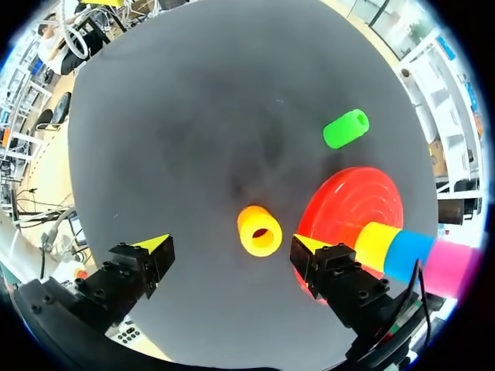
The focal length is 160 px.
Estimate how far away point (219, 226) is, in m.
0.15
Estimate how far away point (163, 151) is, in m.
0.16
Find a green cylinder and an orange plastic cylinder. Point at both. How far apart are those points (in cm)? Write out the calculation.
Green cylinder: pixel (351, 125), depth ≈ 11.2 cm
Orange plastic cylinder: pixel (260, 232), depth ≈ 10.4 cm
Gap across the image ≈ 11.8 cm
Depth gap = 11.2 − 10.4 = 0.8 cm
Straight-line distance = √(gap across the image² + depth gap²) = √(11.8² + 0.8²) = 11.8 cm
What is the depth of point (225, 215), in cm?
15.1
